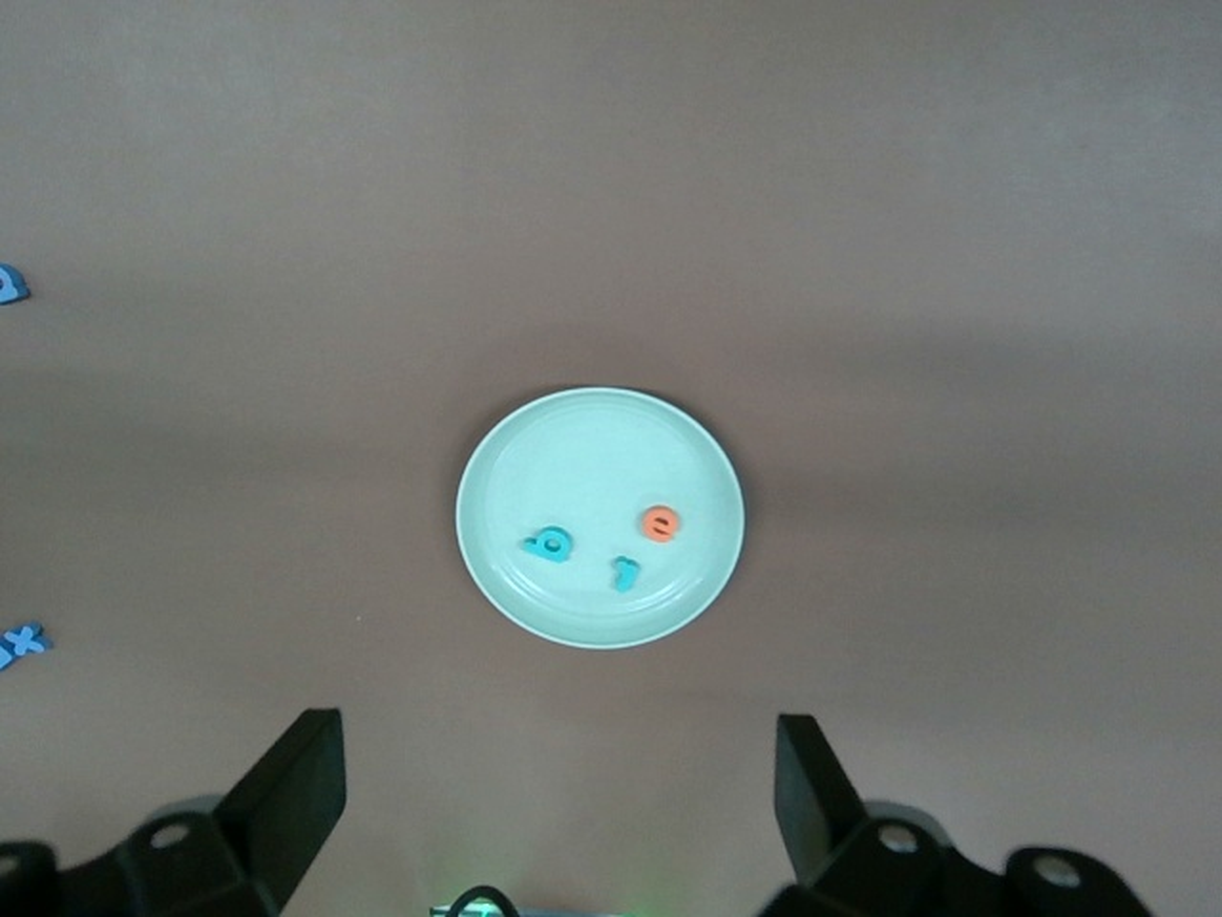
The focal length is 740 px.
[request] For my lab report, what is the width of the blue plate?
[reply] 7.8 inches
